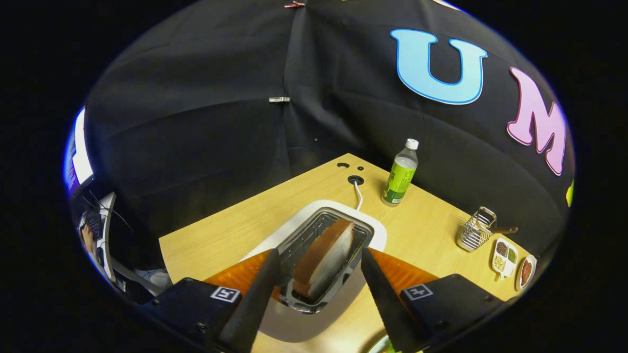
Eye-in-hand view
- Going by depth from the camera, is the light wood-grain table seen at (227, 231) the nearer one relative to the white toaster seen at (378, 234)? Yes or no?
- No
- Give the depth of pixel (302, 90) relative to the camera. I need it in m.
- 0.738 m
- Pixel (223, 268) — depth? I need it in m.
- 0.269 m
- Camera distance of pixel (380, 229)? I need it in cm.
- 19.2 cm
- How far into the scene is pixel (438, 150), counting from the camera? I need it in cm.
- 46.7 cm
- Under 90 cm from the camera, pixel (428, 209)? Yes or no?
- Yes
